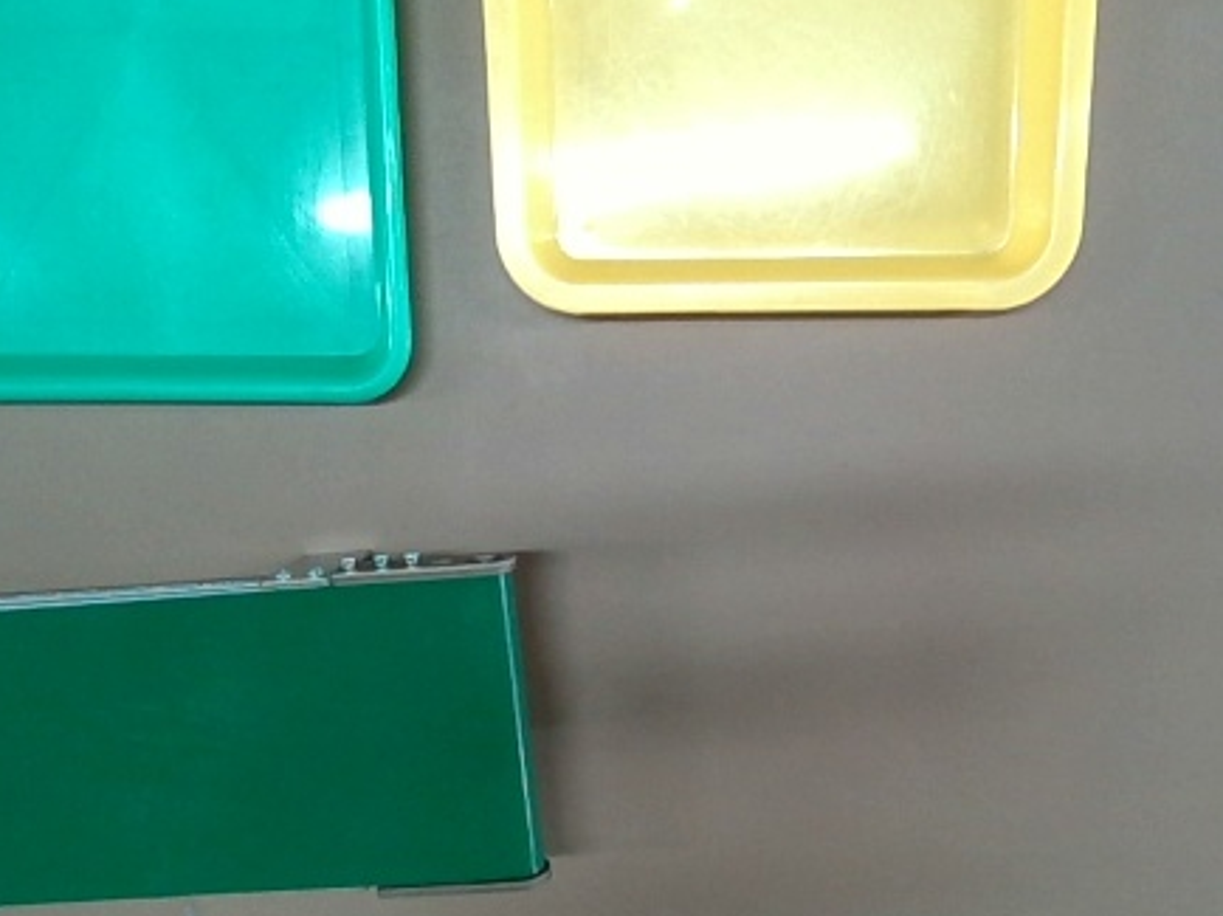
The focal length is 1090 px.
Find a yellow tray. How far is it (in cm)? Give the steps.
Location: (767, 102)
Opposite edges: (491, 107), (1086, 107)
Size in pixels = 1086 − 491 = 595 px
Physical size ≈ 26.4 cm
Distance = focal length × physical size / size in pixels = 1090 × 26.4 / 595 = 48.4 cm
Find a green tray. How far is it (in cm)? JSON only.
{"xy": [122, 102], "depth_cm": 50.9}
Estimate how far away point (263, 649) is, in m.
0.498
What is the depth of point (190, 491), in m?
0.553
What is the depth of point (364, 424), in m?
0.543
